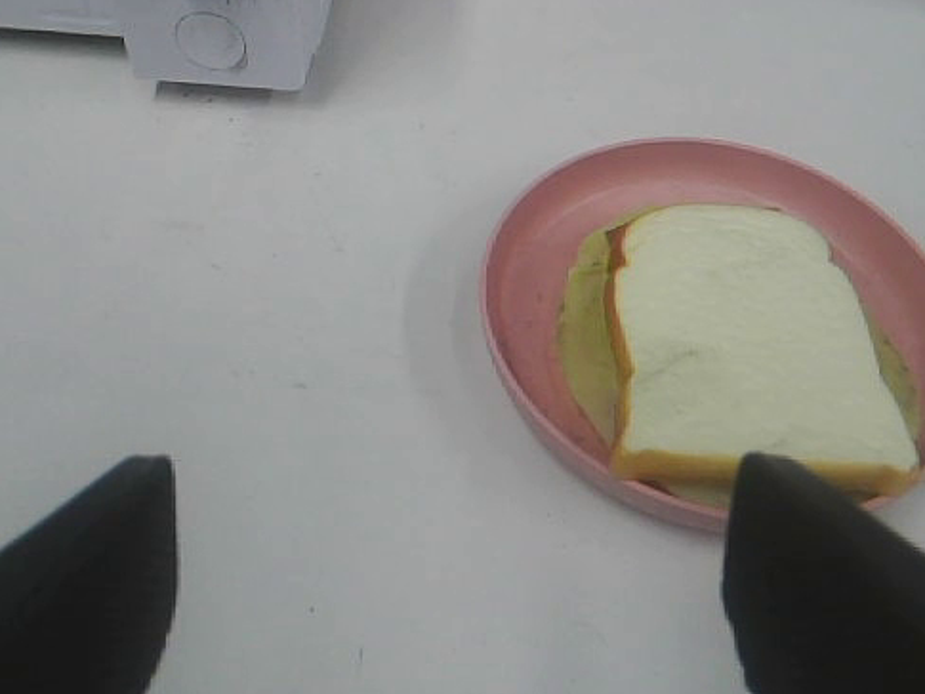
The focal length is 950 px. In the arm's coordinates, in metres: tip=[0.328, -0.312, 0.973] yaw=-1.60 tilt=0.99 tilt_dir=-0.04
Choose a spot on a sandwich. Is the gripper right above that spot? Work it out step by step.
Sandwich: pixel (754, 340)
Going straight down, the gripper lands: below the picture
Error right in the picture ≈ 0.131 m
Error up in the picture ≈ 0.156 m
Picture right, in the arm's axes = (cos(yaw), sin(yaw)) = (cos(-1.60), sin(-1.60)) = (-0.029, -1.000)
Picture up, in the arm's axes = (-sin(yaw), cos(yaw)) = (1.000, -0.029)
Move = error right × picture right + error up × picture up = 0.131 × (-0.029, -1.000) + 0.156 × (1.000, -0.029) = (0.152, -0.136) m
New position = tip + move = (0.328, -0.312) + (0.152, -0.136) = (0.480, -0.448) m
Length of the move = √(0.152² + (-0.136)²) = 0.204 m
Lined up (within 0.02 m)? 0.204 ≥ 0.02, so no
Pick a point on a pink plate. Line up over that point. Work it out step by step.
Pink plate: pixel (513, 267)
Going straight down, the gripper lands: below the picture
Error right in the picture ≈ 0.042 m
Error up in the picture ≈ 0.221 m
Picture right, in the arm's axes = (cos(yaw), sin(yaw)) = (cos(-1.60), sin(-1.60)) = (-0.029, -1.000)
Picture up, in the arm's axes = (-sin(yaw), cos(yaw)) = (1.000, -0.029)
Move = error right × picture right + error up × picture up = 0.042 × (-0.029, -1.000) + 0.221 × (1.000, -0.029) = (0.220, -0.048) m
New position = tip + move = (0.328, -0.312) + (0.220, -0.048) = (0.548, -0.360) m
Length of the move = √(0.220² + (-0.048)²) = 0.225 m
Lined up before moving (within 0.02 m)? 0.225 ≥ 0.02, so no
